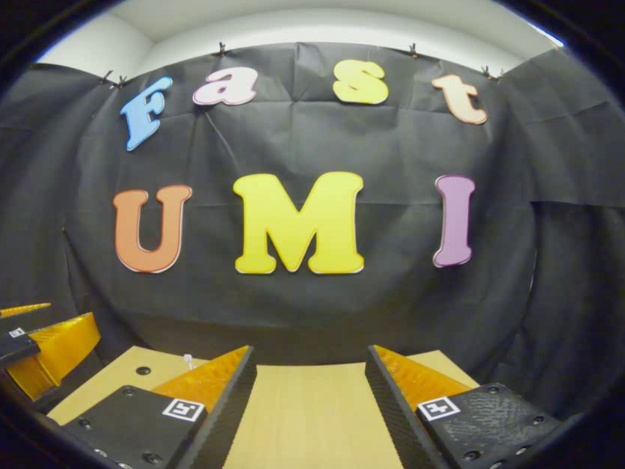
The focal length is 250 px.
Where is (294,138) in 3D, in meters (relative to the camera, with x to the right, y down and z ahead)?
(-0.049, -0.304, 0.623)

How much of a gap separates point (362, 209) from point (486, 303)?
543 mm

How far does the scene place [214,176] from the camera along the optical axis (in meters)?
0.614

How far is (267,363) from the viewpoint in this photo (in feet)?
1.988

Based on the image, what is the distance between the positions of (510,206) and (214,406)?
0.902 metres

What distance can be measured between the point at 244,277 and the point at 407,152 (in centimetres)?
60.4

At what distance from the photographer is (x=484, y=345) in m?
0.614

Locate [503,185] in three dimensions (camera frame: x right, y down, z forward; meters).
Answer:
(0.643, -0.201, 0.606)

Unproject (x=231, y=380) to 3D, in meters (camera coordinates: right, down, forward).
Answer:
(-0.038, 0.077, 0.089)

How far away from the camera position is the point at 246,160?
0.619 meters

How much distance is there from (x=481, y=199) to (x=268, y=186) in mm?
645

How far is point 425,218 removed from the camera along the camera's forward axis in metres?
0.604

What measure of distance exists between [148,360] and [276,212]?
0.652m

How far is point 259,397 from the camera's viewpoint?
458 mm

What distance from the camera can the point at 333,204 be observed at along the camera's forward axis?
605 millimetres

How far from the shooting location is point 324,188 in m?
0.608

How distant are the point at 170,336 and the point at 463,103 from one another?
1358mm

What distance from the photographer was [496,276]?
602 mm
